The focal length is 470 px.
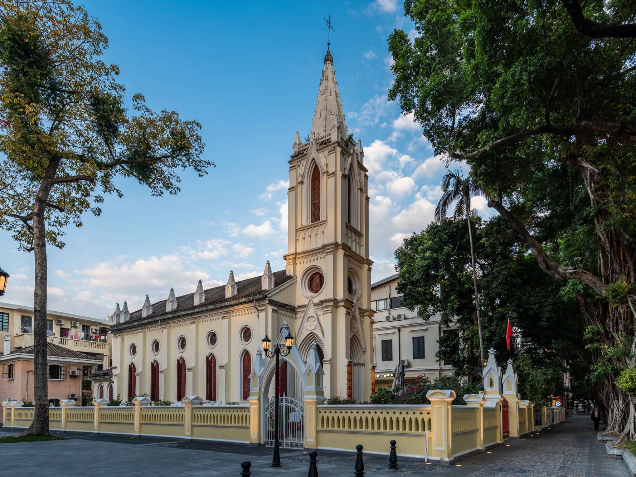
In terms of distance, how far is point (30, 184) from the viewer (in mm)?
22859

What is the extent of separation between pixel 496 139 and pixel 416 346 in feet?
86.4

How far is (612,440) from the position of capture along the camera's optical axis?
61.5ft

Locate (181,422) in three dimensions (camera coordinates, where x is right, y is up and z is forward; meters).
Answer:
(-5.70, -7.70, 19.58)

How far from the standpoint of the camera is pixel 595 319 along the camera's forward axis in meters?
22.8

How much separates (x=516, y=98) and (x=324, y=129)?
62.5ft

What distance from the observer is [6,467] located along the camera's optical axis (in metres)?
11.7

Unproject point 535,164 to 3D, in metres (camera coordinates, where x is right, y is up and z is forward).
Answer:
(9.00, 3.07, 19.36)

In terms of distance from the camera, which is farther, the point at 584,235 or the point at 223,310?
the point at 223,310

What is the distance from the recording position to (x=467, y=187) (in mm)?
30125

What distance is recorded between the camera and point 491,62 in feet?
46.6

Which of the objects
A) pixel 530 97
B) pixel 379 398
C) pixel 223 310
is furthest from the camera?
pixel 223 310

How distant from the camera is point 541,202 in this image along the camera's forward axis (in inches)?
1020

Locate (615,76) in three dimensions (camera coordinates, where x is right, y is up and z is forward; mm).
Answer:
(9294, 5083, 14664)

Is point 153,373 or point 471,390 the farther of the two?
point 153,373

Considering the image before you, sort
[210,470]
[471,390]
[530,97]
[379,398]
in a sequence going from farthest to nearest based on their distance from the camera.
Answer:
1. [471,390]
2. [379,398]
3. [530,97]
4. [210,470]

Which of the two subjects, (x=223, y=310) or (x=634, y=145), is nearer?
(x=634, y=145)

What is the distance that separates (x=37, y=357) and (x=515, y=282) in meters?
25.1

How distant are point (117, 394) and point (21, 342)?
39.9ft

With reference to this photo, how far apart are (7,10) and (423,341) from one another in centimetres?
3437

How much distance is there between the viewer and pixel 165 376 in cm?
3250

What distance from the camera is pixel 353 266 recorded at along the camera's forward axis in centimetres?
2997

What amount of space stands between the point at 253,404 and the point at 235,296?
41.5ft
